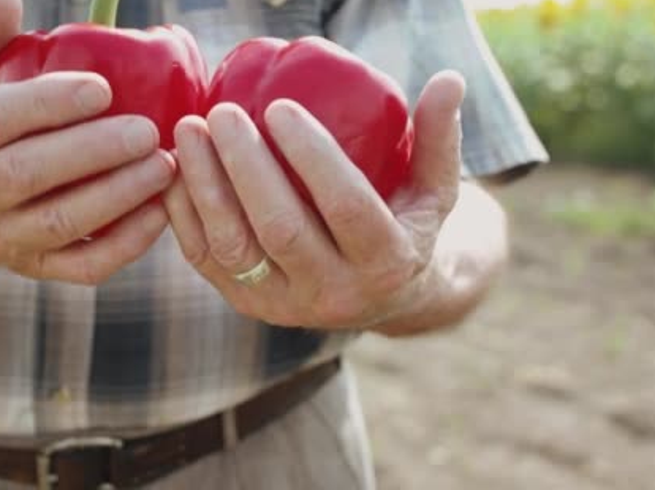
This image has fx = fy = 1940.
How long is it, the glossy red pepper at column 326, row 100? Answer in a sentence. Tip to tip, the glossy red pepper at column 326, row 100 measures about 3.3 in.
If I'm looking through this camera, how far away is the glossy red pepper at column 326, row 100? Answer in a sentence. The camera is separated from the glossy red pepper at column 326, row 100 by 31.6 in.
